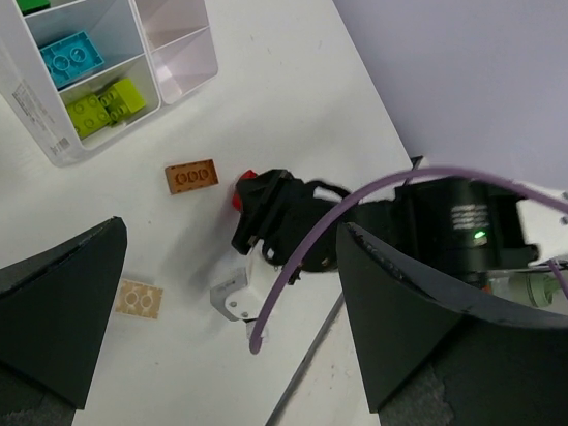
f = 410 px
gripper has to go right for the orange brick at pixel (188, 177)? Write 1 for yes and 0 for no.
Answer: 0
